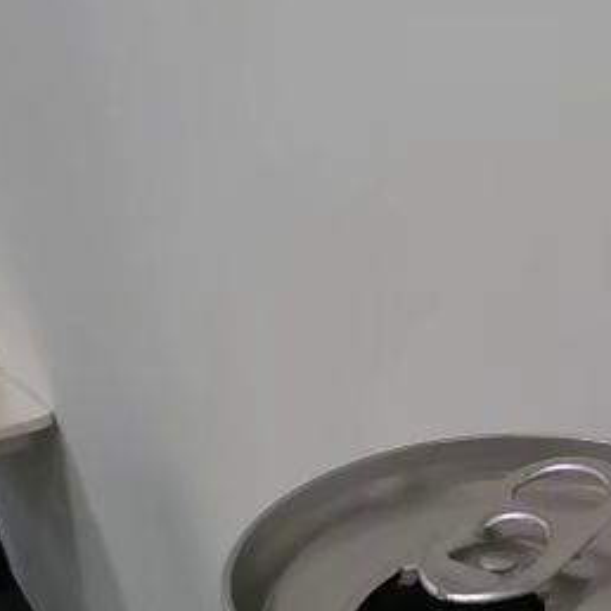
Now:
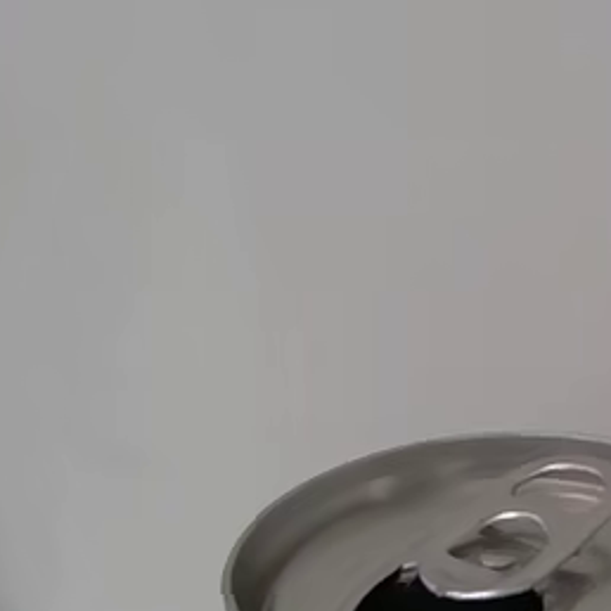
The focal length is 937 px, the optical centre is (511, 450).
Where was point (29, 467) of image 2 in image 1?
[284, 468]
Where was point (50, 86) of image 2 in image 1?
[363, 196]
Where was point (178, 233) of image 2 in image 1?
[438, 300]
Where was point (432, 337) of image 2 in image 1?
[602, 380]
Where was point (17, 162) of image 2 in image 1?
[327, 243]
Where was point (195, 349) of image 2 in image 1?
[436, 381]
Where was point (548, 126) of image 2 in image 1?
out of view
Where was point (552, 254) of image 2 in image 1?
out of view
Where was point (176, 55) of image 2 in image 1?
[456, 187]
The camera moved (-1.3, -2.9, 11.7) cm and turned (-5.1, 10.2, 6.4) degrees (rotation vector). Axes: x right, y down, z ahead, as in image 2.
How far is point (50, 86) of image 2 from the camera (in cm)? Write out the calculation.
Same point in image 1: (363, 196)
Lens distortion: too large to triangulate
Depth by eye ≈ 30.8 cm
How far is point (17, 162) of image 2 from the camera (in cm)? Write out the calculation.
Same point in image 1: (327, 243)
Lens distortion: too large to triangulate
Depth by eye ≈ 34.9 cm
